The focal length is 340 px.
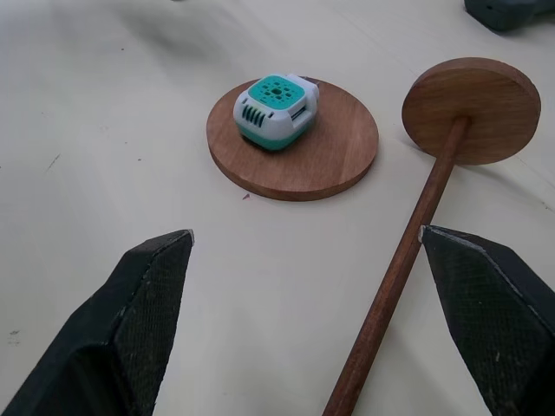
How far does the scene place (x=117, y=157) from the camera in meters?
0.259

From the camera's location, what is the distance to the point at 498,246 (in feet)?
0.249

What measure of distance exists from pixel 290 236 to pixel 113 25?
310 millimetres

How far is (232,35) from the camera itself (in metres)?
0.364

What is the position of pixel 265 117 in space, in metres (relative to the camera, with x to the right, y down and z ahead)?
(-0.005, -0.062, 0.234)

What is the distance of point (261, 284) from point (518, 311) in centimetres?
15.5

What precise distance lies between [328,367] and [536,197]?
0.205 metres

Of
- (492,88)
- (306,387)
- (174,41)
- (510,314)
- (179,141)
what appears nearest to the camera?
(510,314)

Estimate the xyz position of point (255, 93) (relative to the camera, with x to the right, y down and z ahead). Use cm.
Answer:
(-1.2, -8.2, 24.4)

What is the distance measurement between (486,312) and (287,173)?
7.33 inches

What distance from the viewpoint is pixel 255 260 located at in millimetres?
218

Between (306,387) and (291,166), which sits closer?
(306,387)

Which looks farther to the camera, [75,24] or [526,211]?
[75,24]

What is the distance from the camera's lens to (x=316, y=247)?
0.227 m

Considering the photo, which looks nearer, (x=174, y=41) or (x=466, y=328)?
(x=466, y=328)

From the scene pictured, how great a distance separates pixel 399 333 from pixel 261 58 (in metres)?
0.283

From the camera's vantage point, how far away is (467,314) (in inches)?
3.08

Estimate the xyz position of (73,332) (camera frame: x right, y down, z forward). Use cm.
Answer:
(-3.4, 2.1, 5.8)

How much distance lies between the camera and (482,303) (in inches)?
2.87

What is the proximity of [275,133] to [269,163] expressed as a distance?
0.024m

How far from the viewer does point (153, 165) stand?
0.258 m

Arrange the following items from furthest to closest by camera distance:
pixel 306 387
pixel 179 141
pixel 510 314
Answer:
pixel 179 141 > pixel 306 387 > pixel 510 314

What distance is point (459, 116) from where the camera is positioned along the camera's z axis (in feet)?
0.767
